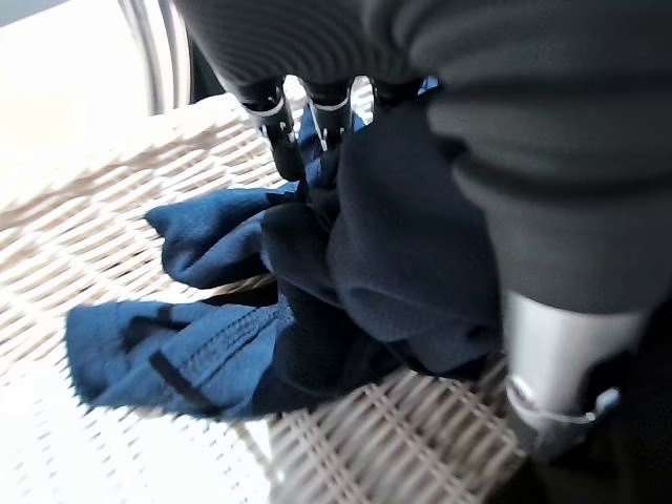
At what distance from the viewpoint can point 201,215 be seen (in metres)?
0.165

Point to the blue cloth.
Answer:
[211,335]

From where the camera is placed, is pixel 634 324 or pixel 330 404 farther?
pixel 330 404

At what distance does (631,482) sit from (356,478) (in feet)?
0.331

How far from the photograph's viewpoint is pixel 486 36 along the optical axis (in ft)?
0.153

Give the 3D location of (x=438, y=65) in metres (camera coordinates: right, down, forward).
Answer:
(0.016, -0.034, 0.055)

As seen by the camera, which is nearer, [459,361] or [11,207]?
[459,361]

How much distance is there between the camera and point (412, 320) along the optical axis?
9.5 centimetres

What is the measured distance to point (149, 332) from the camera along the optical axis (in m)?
0.161

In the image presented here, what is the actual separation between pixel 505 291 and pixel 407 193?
1.35 inches

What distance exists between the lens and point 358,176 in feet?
0.296

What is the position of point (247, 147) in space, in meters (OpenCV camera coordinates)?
(-0.059, -0.075, 0.200)

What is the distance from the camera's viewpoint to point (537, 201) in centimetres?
5.5

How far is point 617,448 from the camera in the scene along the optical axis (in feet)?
0.394

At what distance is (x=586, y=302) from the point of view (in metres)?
0.061

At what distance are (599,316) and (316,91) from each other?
122 millimetres

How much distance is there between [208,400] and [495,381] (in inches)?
5.14

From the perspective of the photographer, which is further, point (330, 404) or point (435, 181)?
point (330, 404)
